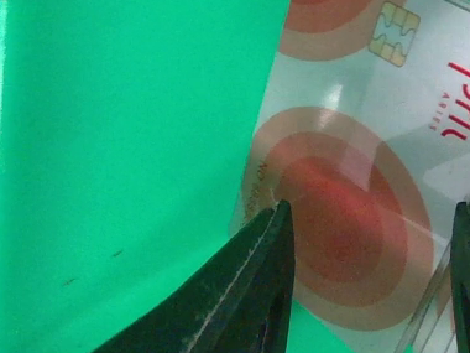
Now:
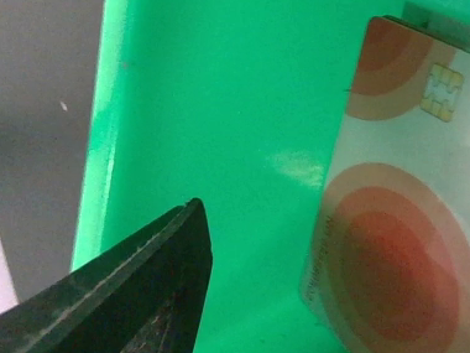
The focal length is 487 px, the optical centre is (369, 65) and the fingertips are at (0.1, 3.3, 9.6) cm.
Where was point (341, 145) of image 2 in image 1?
[275, 86]
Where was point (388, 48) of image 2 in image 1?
out of view
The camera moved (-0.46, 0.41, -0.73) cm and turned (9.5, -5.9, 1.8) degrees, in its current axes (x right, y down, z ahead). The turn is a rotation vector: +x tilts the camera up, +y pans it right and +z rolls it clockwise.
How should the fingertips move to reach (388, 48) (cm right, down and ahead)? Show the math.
Match in image 1: out of view, so can't triangulate
Estimated depth ≈ 11.2 cm
Right of the camera = (x − centre x) × depth ÷ focal length = (388 − 369) × 11.2 ÷ 487 = 0.4 cm
Down from the camera = (y − centre y) × depth ÷ focal length = (48 − 65) × 11.2 ÷ 487 = -0.4 cm
From the fingertips = (right, down, depth) − fingertips = (0.4, -0.4, 11.2) − (0.1, 3.3, 9.6) = (0.3, -3.7, 1.6) cm
Between the fingers? no
